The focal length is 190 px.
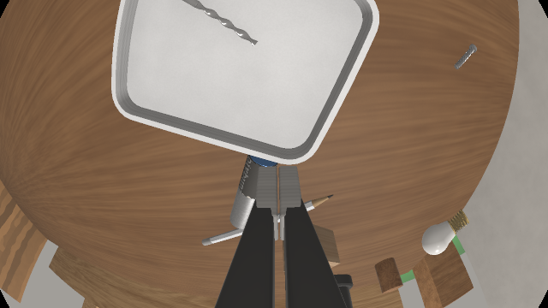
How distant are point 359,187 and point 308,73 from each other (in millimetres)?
98

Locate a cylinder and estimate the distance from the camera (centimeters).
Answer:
(388,275), 21.5 centimeters

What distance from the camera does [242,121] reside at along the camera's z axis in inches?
4.05

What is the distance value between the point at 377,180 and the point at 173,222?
19.2cm

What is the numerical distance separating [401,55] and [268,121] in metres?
0.09

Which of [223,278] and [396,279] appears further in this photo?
[223,278]

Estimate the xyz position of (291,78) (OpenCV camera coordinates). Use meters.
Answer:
(0.009, -0.038, 0.090)

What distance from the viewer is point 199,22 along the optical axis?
7.2 cm

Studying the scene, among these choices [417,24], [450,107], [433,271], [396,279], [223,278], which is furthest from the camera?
[433,271]

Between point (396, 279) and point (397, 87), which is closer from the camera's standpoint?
point (397, 87)

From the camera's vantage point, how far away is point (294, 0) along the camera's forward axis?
0.220ft

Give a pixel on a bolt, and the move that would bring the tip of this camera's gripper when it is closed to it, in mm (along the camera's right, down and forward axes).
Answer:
(465, 56), offset (128, -80, -27)

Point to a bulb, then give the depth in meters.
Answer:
(443,233), 0.162 meters

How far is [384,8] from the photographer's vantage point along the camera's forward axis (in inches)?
2.64

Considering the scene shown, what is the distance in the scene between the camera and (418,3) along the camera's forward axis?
0.06m

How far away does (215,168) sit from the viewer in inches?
4.96

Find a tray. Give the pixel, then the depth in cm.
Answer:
[239,78], 8.9 cm

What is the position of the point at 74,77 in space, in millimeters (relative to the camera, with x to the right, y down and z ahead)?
(-151, -58, 78)

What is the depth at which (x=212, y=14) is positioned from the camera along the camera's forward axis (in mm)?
68

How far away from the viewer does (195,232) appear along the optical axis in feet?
0.57

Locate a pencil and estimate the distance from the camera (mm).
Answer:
(238, 232), 161 mm

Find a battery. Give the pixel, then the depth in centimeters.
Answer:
[247, 190], 11.3 centimeters

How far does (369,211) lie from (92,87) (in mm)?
252
